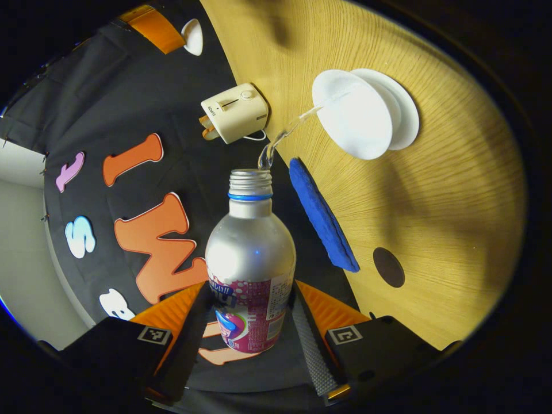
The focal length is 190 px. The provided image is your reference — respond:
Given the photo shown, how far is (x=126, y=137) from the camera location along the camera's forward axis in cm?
42.4

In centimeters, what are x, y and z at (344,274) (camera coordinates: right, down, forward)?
(22.7, 24.0, 52.6)

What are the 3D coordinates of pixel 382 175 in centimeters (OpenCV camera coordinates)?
(12.8, -4.2, 19.0)

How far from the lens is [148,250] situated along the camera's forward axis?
0.461 meters

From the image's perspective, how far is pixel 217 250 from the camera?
97mm

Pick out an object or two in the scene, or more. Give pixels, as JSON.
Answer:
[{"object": "water bottle", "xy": [250, 270]}]

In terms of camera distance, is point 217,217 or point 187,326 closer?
point 187,326

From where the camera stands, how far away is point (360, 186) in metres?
0.248

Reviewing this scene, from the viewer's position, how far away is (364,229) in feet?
0.966

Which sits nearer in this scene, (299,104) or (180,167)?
(299,104)

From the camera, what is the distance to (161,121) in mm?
449

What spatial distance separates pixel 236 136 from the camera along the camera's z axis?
46.9cm

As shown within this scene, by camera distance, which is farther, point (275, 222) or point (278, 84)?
point (278, 84)

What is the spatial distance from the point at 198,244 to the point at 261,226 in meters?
0.485

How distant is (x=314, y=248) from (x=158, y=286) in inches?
19.87

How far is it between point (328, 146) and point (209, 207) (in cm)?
42.4

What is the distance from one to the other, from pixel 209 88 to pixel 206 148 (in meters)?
0.247

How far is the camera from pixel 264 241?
98mm
